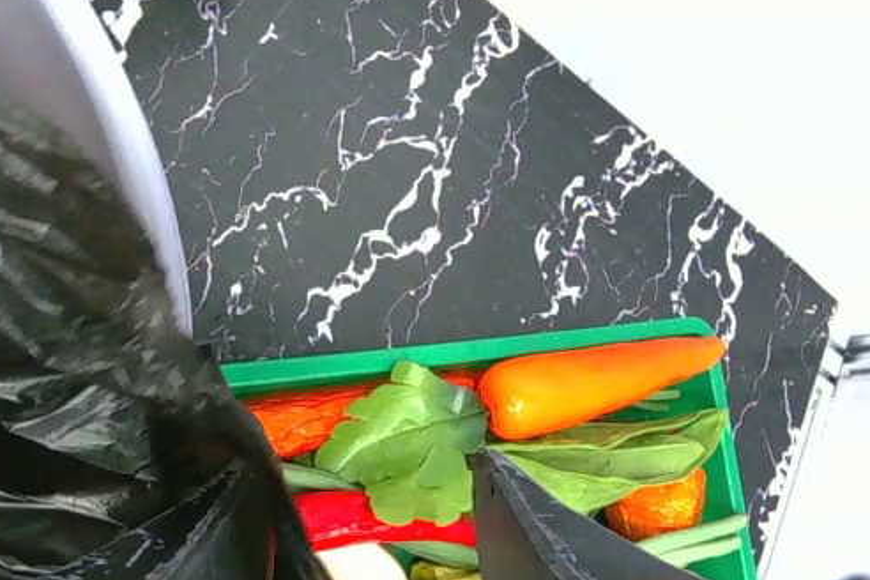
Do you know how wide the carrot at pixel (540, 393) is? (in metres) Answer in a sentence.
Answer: The true width of the carrot at pixel (540, 393) is 0.04 m.
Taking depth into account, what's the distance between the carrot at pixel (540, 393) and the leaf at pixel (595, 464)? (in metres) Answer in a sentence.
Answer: Measured point to point, the carrot at pixel (540, 393) and the leaf at pixel (595, 464) are 0.06 m apart.
